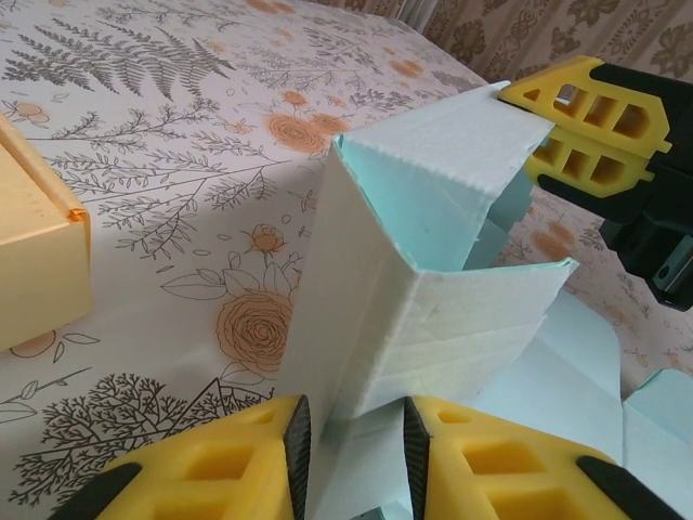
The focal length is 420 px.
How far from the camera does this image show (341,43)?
19.42 inches

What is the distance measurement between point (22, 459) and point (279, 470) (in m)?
0.095

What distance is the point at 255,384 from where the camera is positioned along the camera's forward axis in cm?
15.7

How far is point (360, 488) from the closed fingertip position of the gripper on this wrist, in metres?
0.037

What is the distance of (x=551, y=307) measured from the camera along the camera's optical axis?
27.8 centimetres

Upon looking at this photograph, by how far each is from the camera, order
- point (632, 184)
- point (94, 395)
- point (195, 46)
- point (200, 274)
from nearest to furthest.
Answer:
point (94, 395)
point (632, 184)
point (200, 274)
point (195, 46)

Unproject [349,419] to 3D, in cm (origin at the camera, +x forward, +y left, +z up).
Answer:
(8.9, 0.0, -3.4)

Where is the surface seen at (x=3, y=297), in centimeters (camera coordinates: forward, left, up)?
(11.6, 9.7, -1.0)

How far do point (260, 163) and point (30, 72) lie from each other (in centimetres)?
13.1

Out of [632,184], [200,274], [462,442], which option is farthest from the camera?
[200,274]

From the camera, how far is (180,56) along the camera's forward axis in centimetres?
31.0

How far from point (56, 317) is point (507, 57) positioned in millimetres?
757

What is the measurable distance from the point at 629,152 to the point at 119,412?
7.79 inches

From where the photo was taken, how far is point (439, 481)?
6.4 cm

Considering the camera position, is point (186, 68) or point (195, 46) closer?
point (186, 68)

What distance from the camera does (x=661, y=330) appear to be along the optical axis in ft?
1.038

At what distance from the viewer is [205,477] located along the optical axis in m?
0.071

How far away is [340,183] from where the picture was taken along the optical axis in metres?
0.090

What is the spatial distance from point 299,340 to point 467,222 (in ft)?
0.195

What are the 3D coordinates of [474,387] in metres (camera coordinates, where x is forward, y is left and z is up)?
(0.109, -0.032, -0.033)

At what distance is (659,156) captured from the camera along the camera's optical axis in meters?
0.149

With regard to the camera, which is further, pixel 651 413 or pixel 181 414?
pixel 651 413

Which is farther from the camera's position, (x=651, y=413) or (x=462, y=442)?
(x=651, y=413)

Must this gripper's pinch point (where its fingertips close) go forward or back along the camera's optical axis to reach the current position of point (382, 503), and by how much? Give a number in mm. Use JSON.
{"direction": "forward", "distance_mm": 43}

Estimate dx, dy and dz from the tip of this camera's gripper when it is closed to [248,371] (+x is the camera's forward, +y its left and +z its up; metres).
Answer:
(0.065, 0.040, -0.007)

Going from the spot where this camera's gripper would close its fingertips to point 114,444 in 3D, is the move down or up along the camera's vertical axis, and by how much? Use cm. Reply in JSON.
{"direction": "down", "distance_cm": 2.1}

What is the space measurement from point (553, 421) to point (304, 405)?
16.8 centimetres
